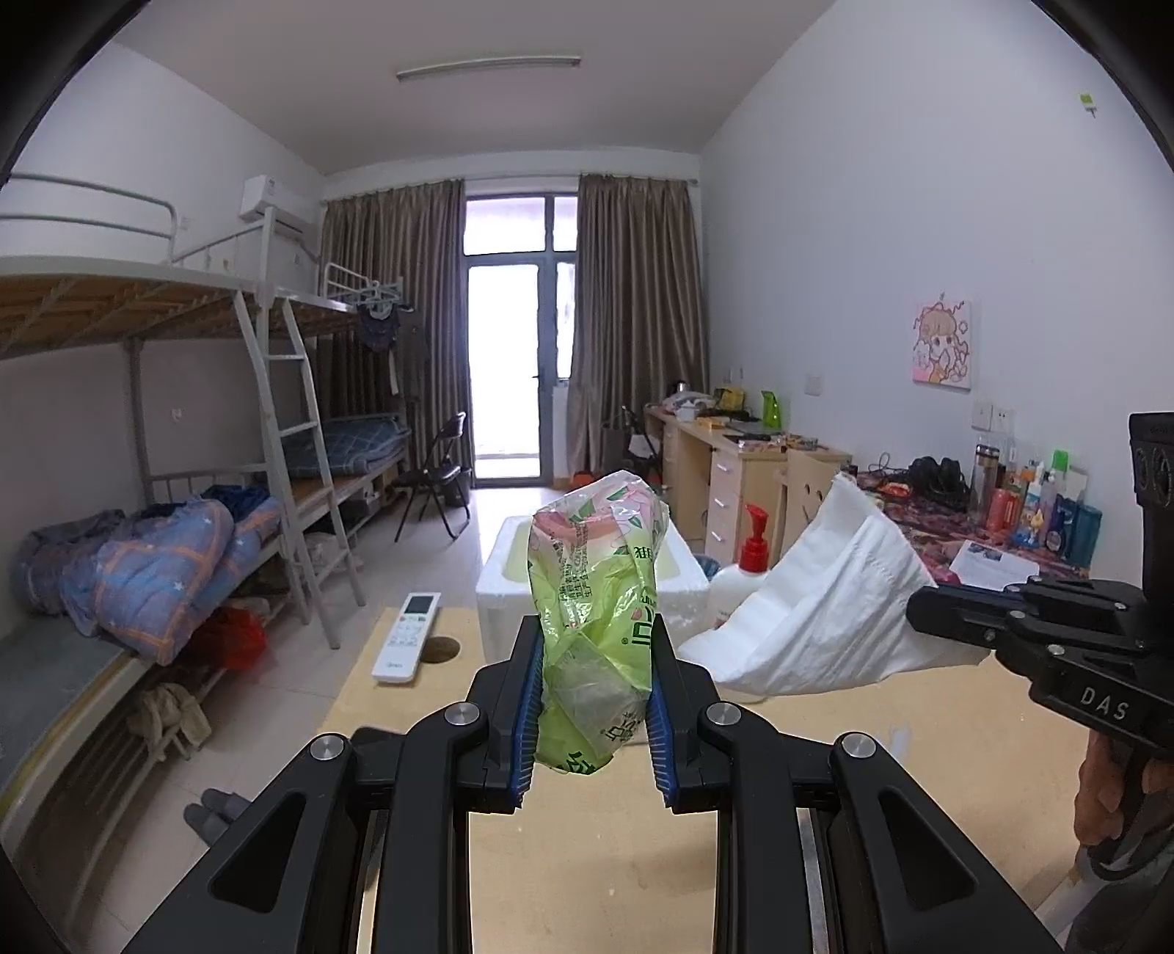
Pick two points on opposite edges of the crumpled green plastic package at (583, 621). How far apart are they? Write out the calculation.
Actual size ≈ 2.7 cm
Edges: (538, 617), (651, 628)
Size in pixels = √((651 - 538)² + (628 - 617)²) = 114 px
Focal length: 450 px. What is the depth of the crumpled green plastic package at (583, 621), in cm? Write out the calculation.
Depth = focal length × actual size / size in pixels = 450 × 2.7 / 114 = 10.7 cm
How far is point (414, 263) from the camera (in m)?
3.108
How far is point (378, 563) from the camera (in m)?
2.358
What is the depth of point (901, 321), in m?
1.310
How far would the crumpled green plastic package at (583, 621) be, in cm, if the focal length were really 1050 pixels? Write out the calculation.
Depth = focal length × actual size / size in pixels = 1050 × 2.7 / 114 = 24.9 cm
